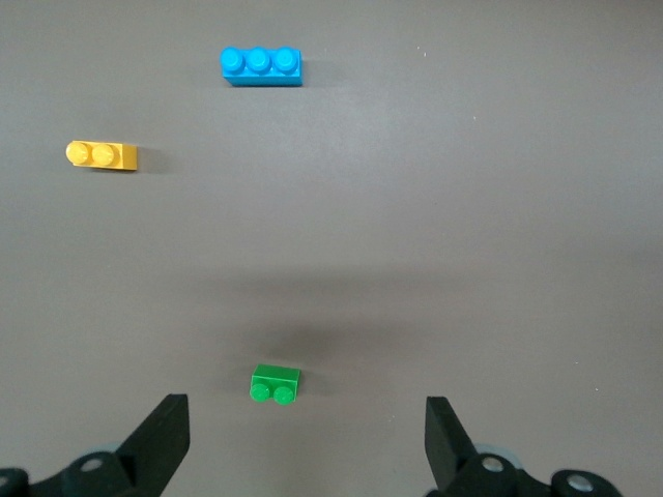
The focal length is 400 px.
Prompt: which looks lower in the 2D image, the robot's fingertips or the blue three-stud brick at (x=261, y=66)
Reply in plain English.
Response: In the 2D image, the robot's fingertips appear lower than the blue three-stud brick at (x=261, y=66).

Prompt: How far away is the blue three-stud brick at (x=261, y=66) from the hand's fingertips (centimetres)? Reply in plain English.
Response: Measured from the fingertips, the blue three-stud brick at (x=261, y=66) is 41.9 cm away.

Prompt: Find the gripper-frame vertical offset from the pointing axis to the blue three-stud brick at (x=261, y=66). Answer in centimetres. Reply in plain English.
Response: The TCP, moving up or down in the gripper frame to center on the blue three-stud brick at (x=261, y=66), needs to go 25.2 cm up.

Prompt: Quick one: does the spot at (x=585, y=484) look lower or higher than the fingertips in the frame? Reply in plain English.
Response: The spot at (x=585, y=484) is lower in the frame.

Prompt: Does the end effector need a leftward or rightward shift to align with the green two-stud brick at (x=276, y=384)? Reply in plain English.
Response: In the photo, the green two-stud brick at (x=276, y=384) is found to the left of the gripper.

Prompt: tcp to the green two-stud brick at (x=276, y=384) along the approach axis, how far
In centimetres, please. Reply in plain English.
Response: Ignoring sideways offset, the green two-stud brick at (x=276, y=384) is ahead of the fingertips along the approach axis by 36.2 cm.

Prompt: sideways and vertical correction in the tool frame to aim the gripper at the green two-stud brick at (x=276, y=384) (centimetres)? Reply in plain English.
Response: Aligning the claw with the green two-stud brick at (x=276, y=384) in the gripper's frame takes 6.9 cm left and 14.7 cm down.

